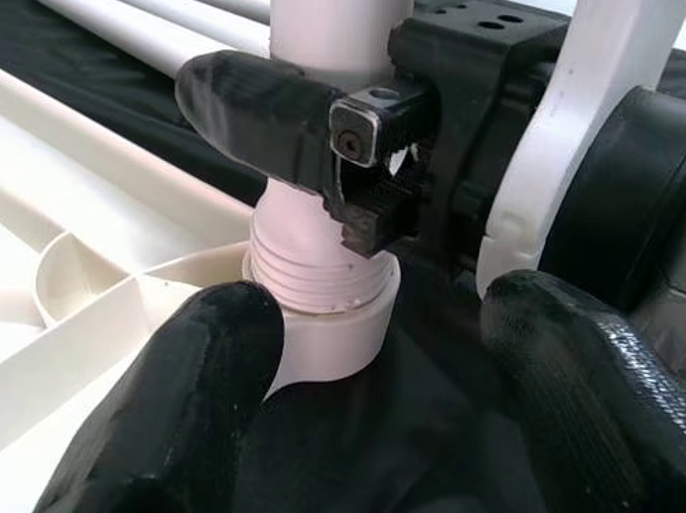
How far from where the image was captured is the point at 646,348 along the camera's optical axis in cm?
6.8

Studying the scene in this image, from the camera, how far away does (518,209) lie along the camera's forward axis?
99 mm

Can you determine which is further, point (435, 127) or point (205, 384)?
point (435, 127)

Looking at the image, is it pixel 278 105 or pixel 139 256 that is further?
pixel 139 256

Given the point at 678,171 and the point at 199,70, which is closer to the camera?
the point at 678,171

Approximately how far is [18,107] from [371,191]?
0.235 metres

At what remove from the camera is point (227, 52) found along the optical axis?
0.413ft

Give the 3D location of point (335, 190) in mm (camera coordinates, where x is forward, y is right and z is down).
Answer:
(113, -2, -13)

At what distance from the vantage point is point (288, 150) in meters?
0.115

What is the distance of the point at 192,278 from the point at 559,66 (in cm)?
13.5

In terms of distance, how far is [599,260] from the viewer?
0.323ft

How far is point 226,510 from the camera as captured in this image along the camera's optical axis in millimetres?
69

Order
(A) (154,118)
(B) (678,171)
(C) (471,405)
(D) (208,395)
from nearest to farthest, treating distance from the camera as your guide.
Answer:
1. (D) (208,395)
2. (B) (678,171)
3. (C) (471,405)
4. (A) (154,118)

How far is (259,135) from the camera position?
0.118m

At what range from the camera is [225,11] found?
1.253 ft

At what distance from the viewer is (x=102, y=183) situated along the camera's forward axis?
240 mm

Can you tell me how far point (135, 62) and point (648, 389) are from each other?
355 millimetres

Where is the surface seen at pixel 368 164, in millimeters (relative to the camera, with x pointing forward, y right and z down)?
(101, 5, -17)

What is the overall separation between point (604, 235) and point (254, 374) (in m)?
0.063

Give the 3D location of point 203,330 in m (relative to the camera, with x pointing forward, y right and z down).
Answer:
(0.074, -0.019, 0.010)

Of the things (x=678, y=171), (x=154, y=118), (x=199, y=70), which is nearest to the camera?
(x=678, y=171)

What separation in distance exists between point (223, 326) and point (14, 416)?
0.115 m

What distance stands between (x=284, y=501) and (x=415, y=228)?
0.319 feet
